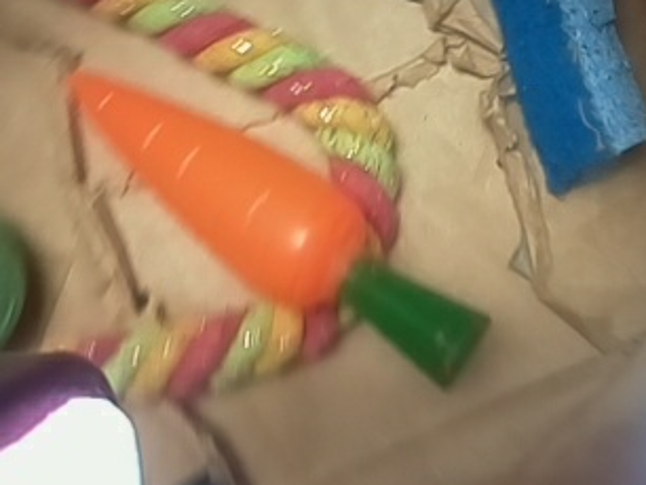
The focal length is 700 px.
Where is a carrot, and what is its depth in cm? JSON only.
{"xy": [226, 188], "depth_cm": 17.0}
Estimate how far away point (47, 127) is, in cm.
19.9
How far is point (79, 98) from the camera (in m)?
0.196
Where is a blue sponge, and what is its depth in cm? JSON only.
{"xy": [566, 30], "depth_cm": 16.3}
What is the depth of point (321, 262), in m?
0.161
